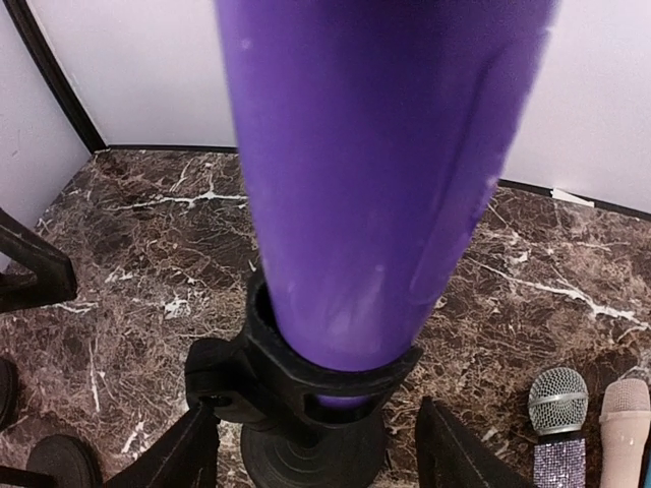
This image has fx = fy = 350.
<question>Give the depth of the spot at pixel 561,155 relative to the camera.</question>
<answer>That's 34.1 centimetres.</answer>
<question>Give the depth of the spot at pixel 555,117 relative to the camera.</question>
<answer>That's 31.1 centimetres.</answer>
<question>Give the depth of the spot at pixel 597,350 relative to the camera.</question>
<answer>That's 24.1 centimetres.</answer>
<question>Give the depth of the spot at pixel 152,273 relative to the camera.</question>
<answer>That's 37.5 centimetres.</answer>
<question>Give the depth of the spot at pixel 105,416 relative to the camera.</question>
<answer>That's 27.6 centimetres.</answer>
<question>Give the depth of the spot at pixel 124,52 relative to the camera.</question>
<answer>That's 42.6 centimetres.</answer>
